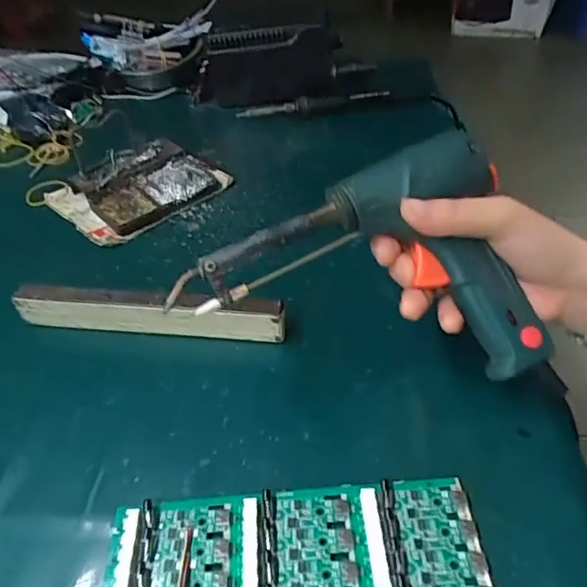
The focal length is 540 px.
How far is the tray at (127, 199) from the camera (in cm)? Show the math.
Edges: (43, 197), (233, 180)
True size ≈ 18.3 cm
Size in pixels = √((233 - 43)² + (197 - 180)²) = 191 px
Depth = focal length × true size / size in pixels = 540 × 18.3 / 191 = 51.7 cm
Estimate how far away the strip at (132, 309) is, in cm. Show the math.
Edges: (12, 303), (285, 322)
True size ≈ 19.6 cm
Size in pixels = √((285 - 12)² + (322 - 303)²) = 274 px
Depth = focal length × true size / size in pixels = 540 × 19.6 / 274 = 38.6 cm
